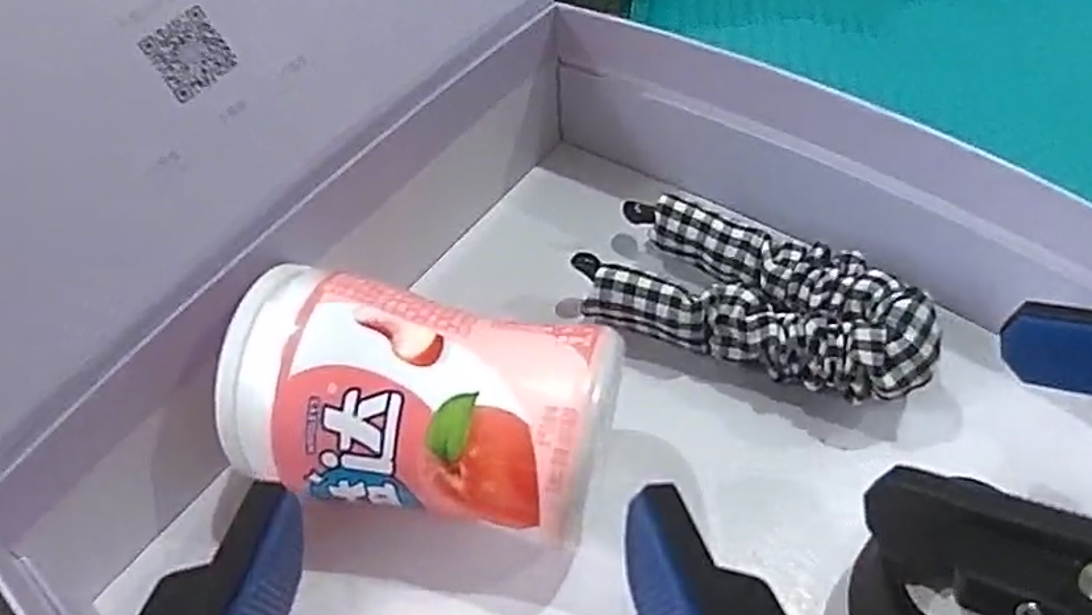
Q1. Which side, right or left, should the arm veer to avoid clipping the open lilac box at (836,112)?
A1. left

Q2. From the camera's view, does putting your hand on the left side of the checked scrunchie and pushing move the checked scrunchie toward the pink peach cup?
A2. no

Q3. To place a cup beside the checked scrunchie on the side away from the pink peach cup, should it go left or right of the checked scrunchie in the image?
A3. right

